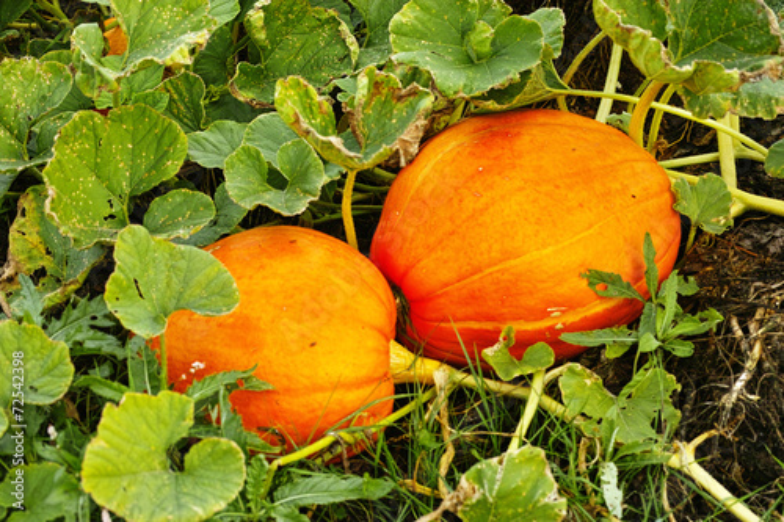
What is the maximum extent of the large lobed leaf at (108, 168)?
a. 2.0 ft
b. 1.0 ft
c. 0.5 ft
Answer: c.
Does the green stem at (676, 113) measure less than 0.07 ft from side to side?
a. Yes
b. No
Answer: a.
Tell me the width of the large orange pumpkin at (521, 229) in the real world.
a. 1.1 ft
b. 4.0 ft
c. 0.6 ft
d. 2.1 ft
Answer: a.
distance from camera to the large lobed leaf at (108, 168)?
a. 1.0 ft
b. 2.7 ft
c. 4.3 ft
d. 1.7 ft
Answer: c.
